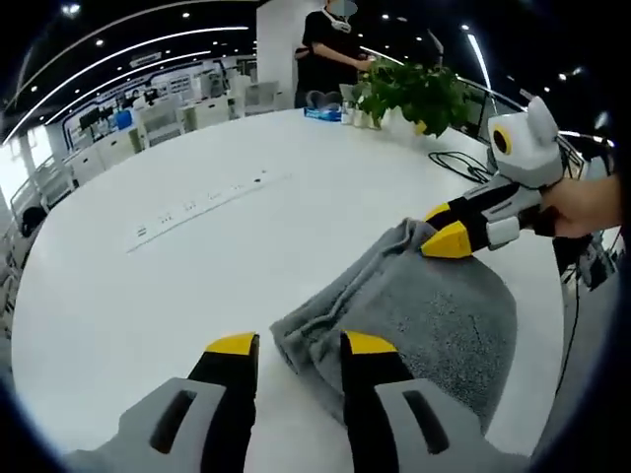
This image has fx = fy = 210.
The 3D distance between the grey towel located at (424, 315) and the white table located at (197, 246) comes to 0.237 m.
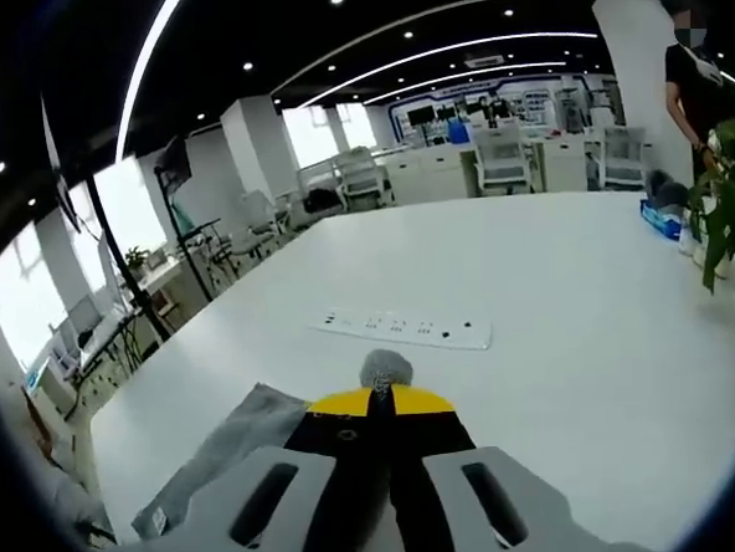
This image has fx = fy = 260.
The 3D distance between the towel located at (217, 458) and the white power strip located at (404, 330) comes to 0.319 m.
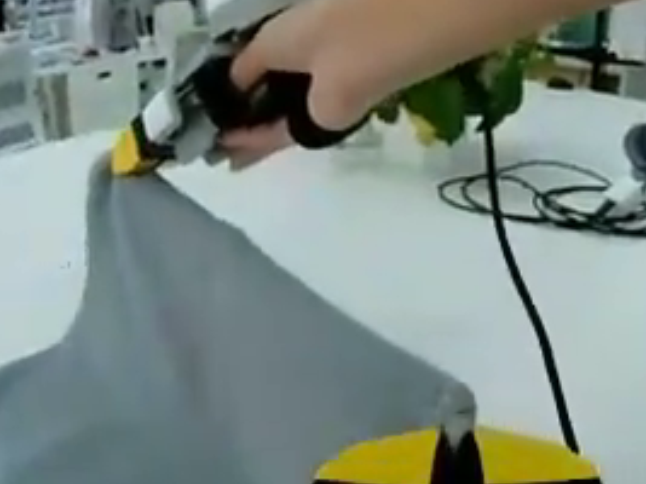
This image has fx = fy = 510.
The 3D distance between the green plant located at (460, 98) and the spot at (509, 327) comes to 0.351 m.
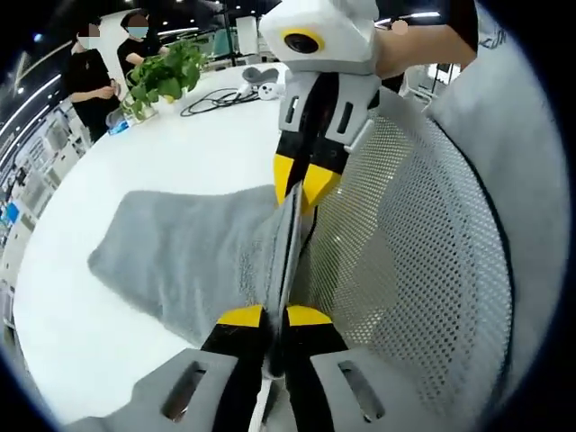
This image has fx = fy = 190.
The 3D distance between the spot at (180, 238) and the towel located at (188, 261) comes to 0.038 m.
